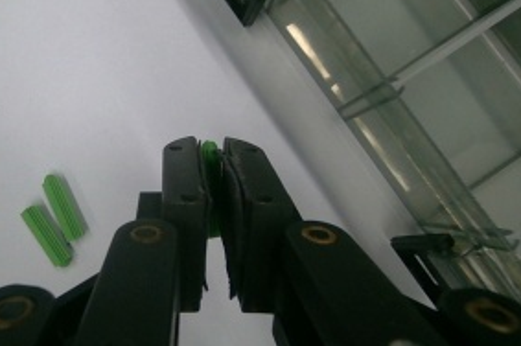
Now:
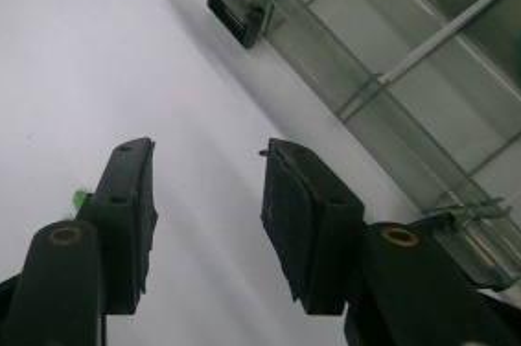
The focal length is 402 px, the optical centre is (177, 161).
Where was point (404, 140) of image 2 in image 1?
[410, 153]
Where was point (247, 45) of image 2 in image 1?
[247, 22]
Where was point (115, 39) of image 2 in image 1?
[97, 3]
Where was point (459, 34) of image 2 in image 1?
[486, 31]
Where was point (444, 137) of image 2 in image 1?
[451, 142]
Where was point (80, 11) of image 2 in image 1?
out of view
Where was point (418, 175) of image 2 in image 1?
[420, 190]
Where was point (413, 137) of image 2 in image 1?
[421, 152]
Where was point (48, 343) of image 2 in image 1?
on the gripper
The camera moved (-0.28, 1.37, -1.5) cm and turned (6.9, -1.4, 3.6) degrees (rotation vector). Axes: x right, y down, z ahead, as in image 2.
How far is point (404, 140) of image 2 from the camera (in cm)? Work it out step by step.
In image 1: (410, 153)
Lens distortion: small
Without the rotation = (410, 153) rotated by (-6.9, 1.4, -3.6) degrees = (425, 187)
Disparity in y = 187 − 140 = 47 px
Pixels from centre = 187 − 161 = 26 px
Depth = (focal length × move down − pixels from centre × move ahead) / disparity = (402 × 1.37 − 26 × (-1.5)) / 47 = (550.74 − (-39)) / 47 = 589.74 / 47 = 12.5 cm
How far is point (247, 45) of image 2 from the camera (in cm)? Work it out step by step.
In image 1: (247, 22)
Lens distortion: small
Without the rotation = (247, 22) rotated by (-6.9, 1.4, -3.6) degrees = (247, 70)
Disparity in y = 70 − 45 = 25 px
Pixels from centre = 70 − 161 = -91 px
Depth = (focal length × move down − pixels from centre × move ahead) / disparity = (402 × 1.37 − (-91) × (-1.5)) / 25 = (550.74 − 136.5) / 25 = 414.24 / 25 = 16.6 cm
